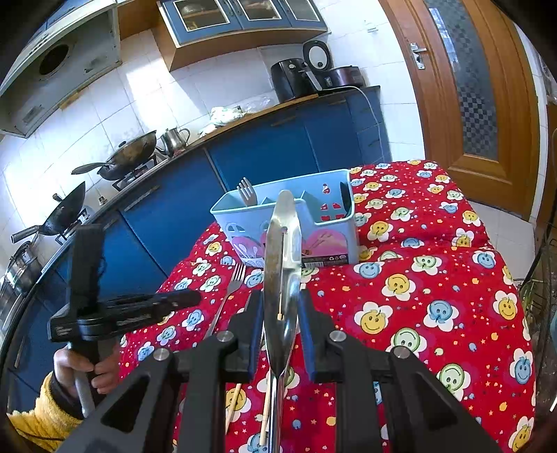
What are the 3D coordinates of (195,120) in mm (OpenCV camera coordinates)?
(-489, -715, 1036)

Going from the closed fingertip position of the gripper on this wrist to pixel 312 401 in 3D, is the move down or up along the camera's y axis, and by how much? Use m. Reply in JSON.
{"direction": "down", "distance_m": 0.103}

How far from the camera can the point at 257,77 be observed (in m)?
1.119

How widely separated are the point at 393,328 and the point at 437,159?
4.631 feet

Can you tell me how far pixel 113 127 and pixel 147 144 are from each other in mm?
427

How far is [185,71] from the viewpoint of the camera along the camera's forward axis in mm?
873

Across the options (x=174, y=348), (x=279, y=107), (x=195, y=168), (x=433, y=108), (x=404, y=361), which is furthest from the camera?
(x=433, y=108)

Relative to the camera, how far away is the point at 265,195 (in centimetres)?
31.0

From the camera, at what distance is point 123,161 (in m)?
0.639

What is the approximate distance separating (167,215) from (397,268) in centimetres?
72.0

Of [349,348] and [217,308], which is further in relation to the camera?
[217,308]

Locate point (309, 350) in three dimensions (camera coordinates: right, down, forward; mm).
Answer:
(12, 43, 76)

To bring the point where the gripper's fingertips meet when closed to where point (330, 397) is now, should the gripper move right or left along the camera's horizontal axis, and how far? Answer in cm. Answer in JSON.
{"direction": "right", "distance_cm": 4.3}

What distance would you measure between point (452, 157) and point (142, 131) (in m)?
1.849

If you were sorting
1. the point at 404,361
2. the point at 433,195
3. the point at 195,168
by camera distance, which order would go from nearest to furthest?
the point at 404,361, the point at 433,195, the point at 195,168

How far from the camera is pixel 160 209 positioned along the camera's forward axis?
0.664 metres

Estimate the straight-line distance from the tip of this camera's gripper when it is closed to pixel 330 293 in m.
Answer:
0.124

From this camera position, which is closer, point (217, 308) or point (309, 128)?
point (217, 308)

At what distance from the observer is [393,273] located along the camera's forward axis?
0.224m

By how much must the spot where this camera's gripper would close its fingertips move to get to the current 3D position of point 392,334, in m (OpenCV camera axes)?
(0.106, 0.051, 0.040)

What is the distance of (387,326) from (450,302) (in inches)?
3.00

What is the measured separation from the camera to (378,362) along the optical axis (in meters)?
0.067

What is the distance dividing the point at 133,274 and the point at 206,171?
47.7 centimetres

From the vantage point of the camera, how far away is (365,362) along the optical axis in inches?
2.47

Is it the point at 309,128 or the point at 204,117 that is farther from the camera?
the point at 204,117

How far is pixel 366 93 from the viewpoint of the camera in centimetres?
104.0

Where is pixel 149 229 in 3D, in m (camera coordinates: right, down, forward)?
(-0.462, -0.044, 0.663)
